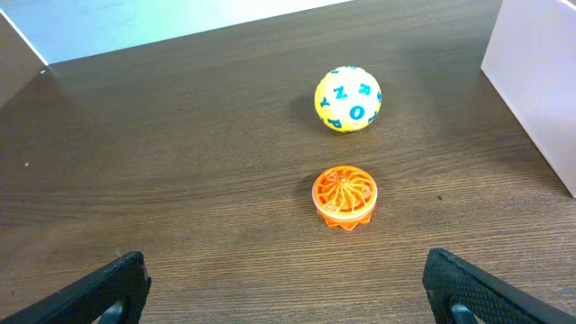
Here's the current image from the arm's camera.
Sliding the orange disc toy over to the yellow ball would move it in the image in this vertical direction: up.
The sideways direction that takes the gripper away from the orange disc toy is left.
The sideways direction that takes the gripper away from the yellow ball is left.
